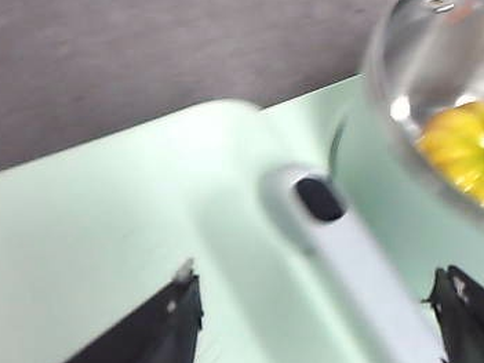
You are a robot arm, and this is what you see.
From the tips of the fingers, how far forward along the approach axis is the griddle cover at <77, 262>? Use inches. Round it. 5 inches
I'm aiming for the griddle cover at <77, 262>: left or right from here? left
